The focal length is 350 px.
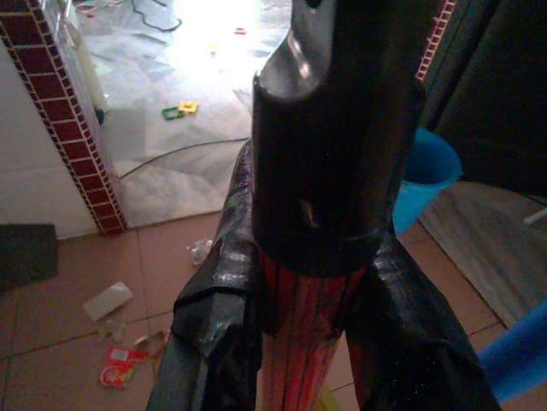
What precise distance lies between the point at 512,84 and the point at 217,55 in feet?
4.151

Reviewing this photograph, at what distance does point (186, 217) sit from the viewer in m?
1.016

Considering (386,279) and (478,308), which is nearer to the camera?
(386,279)

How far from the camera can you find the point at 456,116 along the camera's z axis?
1.048 metres

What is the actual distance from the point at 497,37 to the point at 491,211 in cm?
52.4

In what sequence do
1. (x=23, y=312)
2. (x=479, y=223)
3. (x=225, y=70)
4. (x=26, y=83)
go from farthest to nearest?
(x=225, y=70), (x=479, y=223), (x=23, y=312), (x=26, y=83)

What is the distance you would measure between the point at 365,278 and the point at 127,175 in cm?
115.4

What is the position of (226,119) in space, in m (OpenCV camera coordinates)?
(-0.192, -0.326, 1.355)

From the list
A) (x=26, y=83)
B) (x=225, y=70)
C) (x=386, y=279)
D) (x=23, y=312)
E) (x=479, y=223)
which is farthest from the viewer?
(x=225, y=70)

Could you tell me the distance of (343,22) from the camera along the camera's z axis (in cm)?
8.4

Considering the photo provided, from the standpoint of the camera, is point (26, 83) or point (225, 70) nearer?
point (26, 83)

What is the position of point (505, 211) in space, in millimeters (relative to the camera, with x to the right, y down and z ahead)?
(745, 25, 1122)

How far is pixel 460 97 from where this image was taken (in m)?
1.004

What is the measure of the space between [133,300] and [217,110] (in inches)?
32.68

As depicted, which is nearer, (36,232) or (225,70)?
(36,232)

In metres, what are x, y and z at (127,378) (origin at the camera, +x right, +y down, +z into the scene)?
(-0.308, 0.364, 0.723)

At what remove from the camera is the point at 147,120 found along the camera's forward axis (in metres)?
1.312

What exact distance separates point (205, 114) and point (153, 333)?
865mm

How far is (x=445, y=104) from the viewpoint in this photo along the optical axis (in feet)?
3.419

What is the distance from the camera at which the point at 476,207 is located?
3.672ft

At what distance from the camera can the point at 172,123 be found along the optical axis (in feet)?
4.303

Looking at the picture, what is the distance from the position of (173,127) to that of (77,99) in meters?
0.623

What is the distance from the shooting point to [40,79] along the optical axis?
2.007 ft
